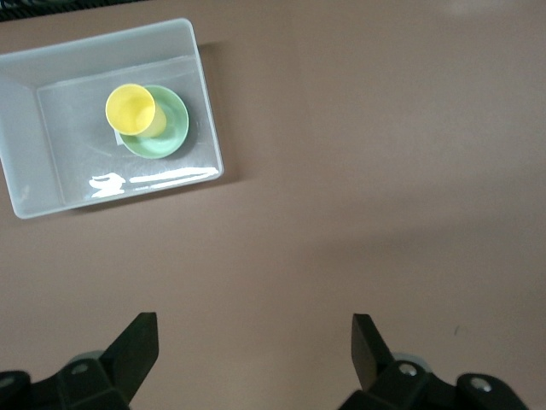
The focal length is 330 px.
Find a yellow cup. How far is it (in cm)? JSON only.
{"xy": [133, 113], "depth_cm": 55.8}
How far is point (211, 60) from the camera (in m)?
0.582
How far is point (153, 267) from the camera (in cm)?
59.9
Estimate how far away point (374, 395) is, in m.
0.088
